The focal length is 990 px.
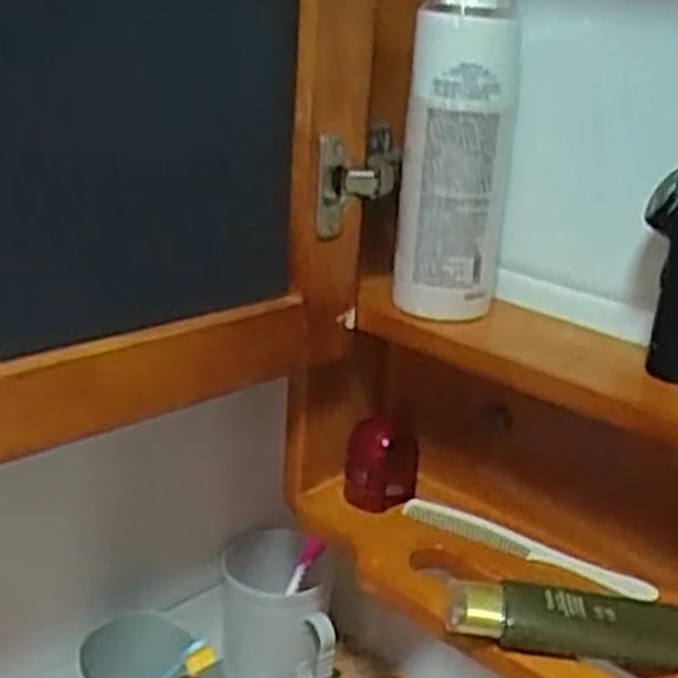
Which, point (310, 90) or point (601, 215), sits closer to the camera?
point (310, 90)

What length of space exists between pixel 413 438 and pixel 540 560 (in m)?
0.128

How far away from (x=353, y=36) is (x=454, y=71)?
61 millimetres

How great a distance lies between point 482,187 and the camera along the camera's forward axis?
1.984ft

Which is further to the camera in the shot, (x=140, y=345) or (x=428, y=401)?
(x=428, y=401)

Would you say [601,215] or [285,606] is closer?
[601,215]

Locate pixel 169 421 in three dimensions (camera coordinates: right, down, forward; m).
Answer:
(-0.108, 0.052, 0.641)

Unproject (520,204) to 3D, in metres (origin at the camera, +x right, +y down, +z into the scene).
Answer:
(0.126, -0.094, 0.684)

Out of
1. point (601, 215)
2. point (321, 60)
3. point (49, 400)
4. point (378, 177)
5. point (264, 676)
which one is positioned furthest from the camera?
point (264, 676)

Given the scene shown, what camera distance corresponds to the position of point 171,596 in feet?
2.413

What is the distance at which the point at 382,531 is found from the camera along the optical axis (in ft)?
2.290

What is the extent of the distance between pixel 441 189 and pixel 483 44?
88 mm

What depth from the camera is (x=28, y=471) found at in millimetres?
632

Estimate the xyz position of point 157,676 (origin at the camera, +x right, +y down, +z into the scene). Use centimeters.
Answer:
(-13.4, 24.9, 74.0)

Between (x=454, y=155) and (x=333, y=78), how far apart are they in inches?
3.36

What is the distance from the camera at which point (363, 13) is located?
0.582 meters

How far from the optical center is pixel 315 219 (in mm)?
610

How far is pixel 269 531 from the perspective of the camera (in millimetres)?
878

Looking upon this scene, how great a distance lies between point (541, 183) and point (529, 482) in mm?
244

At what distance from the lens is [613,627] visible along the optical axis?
56.8cm

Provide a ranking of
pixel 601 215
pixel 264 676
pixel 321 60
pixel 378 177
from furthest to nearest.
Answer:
1. pixel 264 676
2. pixel 601 215
3. pixel 378 177
4. pixel 321 60

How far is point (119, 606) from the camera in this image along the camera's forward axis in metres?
0.717

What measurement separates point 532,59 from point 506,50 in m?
0.023
